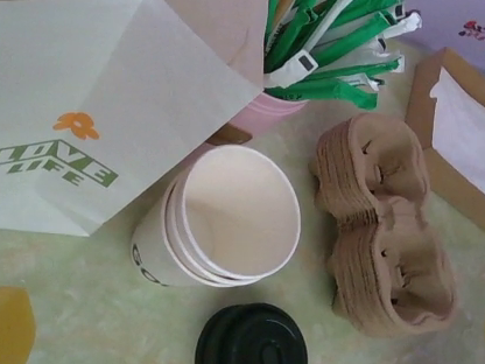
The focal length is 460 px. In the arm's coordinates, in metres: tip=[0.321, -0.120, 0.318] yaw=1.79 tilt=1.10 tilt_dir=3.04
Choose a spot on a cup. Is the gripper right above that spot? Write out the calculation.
Cup: at (233, 203)
Where the gripper would land: (31, 351)
Offset right in the image ≈ 0.113 m
Offset up in the image ≈ 0.110 m
Image right, in the arm's axes = (cos(yaw), sin(yaw)) = (cos(1.79), sin(1.79)) = (-0.217, 0.976)
Image up, in the arm's axes = (-sin(yaw), cos(yaw)) = (-0.976, -0.217)
Move = offset right × image right + offset up × image up = 0.113 × (-0.217, 0.976) + 0.110 × (-0.976, -0.217) = (-0.132, 0.086) m
Target = tip + move = (0.321, -0.120) + (-0.132, 0.086) = (0.189, -0.034) m
Distance to move = √((-0.132)² + 0.086²) = 0.158 m
Lined up (within 0.02 m)? 0.158 ≥ 0.02, so no
